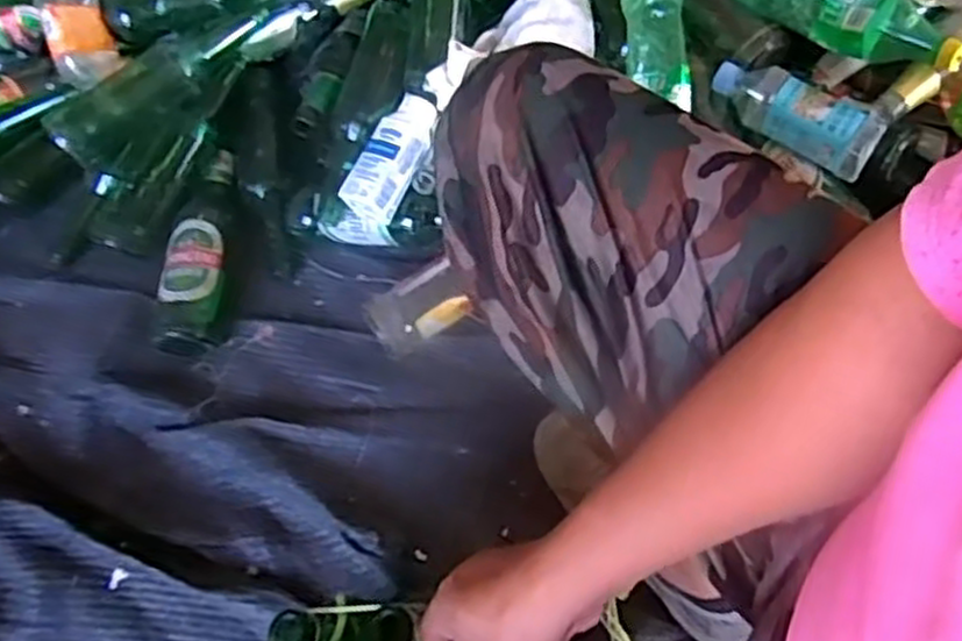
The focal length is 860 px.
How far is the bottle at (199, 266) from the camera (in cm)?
94.4
